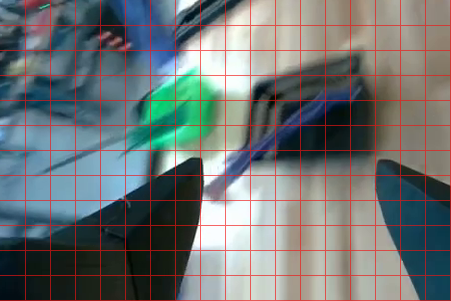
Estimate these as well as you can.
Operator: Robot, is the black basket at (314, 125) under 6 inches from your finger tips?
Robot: No.
